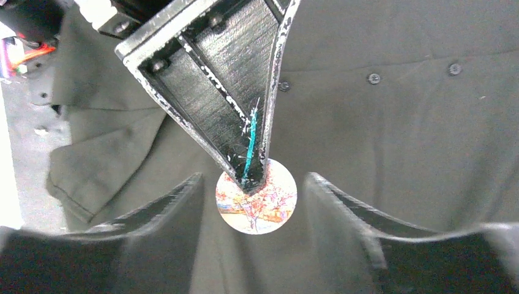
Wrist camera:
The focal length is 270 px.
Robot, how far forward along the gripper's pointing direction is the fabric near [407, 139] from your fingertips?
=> 10.3 cm or so.
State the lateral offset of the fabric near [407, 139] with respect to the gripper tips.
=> My estimate is 16.1 cm to the right.
